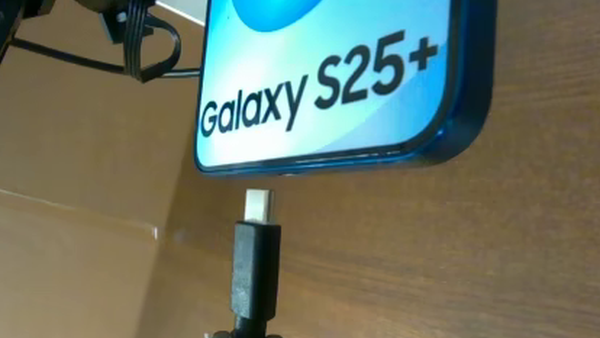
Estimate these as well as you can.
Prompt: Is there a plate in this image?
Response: no

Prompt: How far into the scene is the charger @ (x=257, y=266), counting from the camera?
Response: Looks like 0.087 m.

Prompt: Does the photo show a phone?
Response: yes

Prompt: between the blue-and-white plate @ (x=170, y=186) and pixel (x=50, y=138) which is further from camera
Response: I can't answer that: there isn't a blue-and-white plate in the photo.

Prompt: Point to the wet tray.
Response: This photo doesn't show any wet tray.

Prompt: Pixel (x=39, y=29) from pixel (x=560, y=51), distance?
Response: The distance is about 0.743 m.

